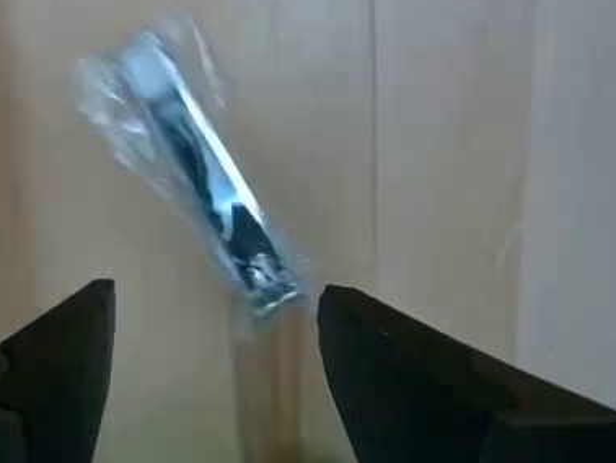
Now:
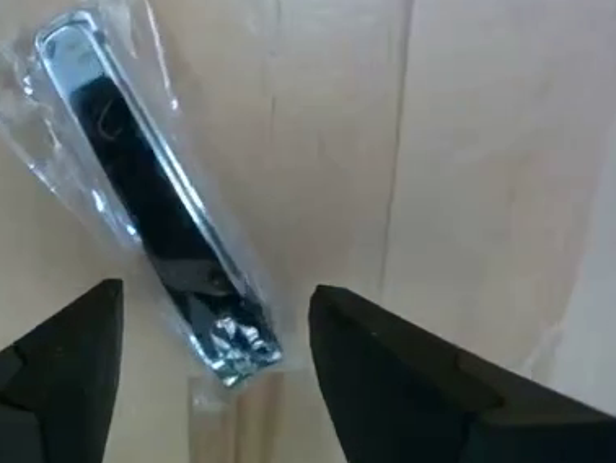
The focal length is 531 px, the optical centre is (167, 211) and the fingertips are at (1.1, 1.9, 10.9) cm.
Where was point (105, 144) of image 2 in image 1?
[172, 136]
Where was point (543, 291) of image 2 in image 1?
[502, 197]
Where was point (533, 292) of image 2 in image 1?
[494, 200]
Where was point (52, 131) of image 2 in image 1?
[131, 122]
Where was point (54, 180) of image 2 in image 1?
[131, 159]
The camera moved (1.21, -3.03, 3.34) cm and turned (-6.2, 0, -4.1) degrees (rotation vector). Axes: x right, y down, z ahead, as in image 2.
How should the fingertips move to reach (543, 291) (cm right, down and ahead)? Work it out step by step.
Match in image 1: (502, 197)
Lens distortion: small
Without the rotation = (502, 197) rotated by (6.2, 0, 4.1) degrees = (506, 163)
Shift in y = 163 - 291 = -128 px
Pixels from centre = 163 - 211 = -48 px
Depth = (focal length * move down - pixels from centre * move ahead) / shift = (531 * (-3.03) - (-48) * 3.34) / (-128) = (-1608.93 - (-160.32)) / (-128) = -1448.61 / (-128) = 11.3 cm
Right of the camera = (x - centre x) * depth / focal length = (543 - 167) * 11.3 / 531 = 8.0 cm
Down from the camera = (y - centre y) * depth / focal length = (291 - 211) * 11.3 / 531 = 1.7 cm
Offset = (right, down, depth) - fingertips = (8.0, 1.7, 11.3) - (1.1, 1.9, 10.9) = (6.9, -0.2, 0.4) cm
Between the fingers? no
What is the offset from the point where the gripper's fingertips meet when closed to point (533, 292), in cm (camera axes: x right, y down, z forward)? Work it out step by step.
Match in image 1: (494, 200)
Lens distortion: small
Without the rotation = (494, 200) rotated by (6.2, 0, 4.1) degrees = (498, 166)
Shift in y = 166 - 292 = -126 px
Pixels from centre = 166 - 211 = -45 px
Depth = (focal length * move down - pixels from centre * move ahead) / shift = (531 * (-3.03) - (-45) * 3.34) / (-126) = (-1608.93 - (-150.3)) / (-126) = -1458.63 / (-126) = 11.6 cm
Right of the camera = (x - centre x) * depth / focal length = (533 - 167) * 11.6 / 531 = 8.0 cm
Down from the camera = (y - centre y) * depth / focal length = (292 - 211) * 11.6 / 531 = 1.8 cm
Offset = (right, down, depth) - fingertips = (8.0, 1.8, 11.6) - (1.1, 1.9, 10.9) = (6.9, -0.1, 0.7) cm
Between the fingers? no
